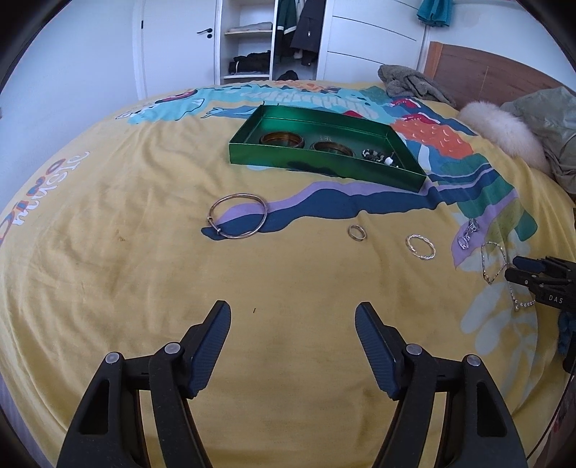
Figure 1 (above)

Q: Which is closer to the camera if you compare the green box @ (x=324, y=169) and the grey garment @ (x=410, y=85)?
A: The green box
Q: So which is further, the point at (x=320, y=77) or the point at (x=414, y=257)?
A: The point at (x=320, y=77)
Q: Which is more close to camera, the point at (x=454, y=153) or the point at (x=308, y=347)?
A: The point at (x=308, y=347)
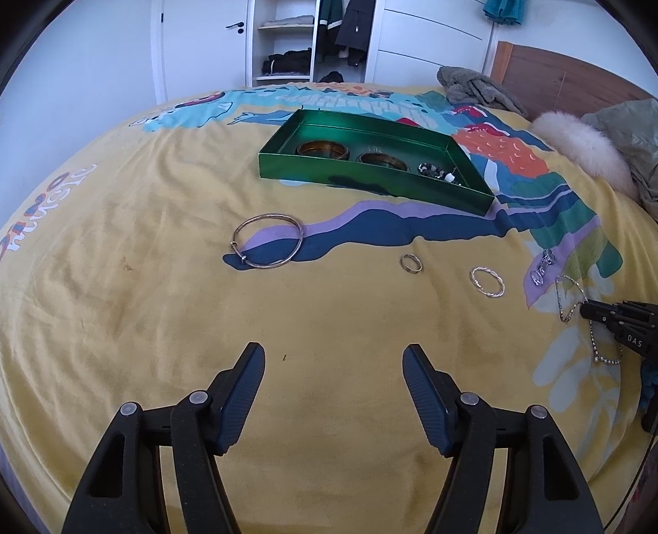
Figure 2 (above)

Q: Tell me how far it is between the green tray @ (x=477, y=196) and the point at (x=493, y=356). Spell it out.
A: Twenty centimetres
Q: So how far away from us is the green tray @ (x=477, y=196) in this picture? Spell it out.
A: Twenty-seven centimetres
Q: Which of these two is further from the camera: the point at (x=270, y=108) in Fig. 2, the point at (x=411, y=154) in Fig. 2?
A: The point at (x=270, y=108) in Fig. 2
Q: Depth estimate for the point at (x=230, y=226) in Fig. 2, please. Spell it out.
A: Twenty-four centimetres
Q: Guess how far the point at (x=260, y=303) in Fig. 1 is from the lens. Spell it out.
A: Seventeen centimetres
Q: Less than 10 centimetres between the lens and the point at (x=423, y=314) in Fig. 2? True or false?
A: False
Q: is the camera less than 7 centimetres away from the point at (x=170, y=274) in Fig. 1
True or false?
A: False
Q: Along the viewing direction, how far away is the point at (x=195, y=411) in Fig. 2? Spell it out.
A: Six centimetres
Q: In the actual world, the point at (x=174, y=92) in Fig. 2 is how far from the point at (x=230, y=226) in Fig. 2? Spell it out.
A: Two hundred forty-eight centimetres
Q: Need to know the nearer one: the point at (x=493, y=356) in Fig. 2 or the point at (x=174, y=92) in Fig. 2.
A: The point at (x=493, y=356) in Fig. 2
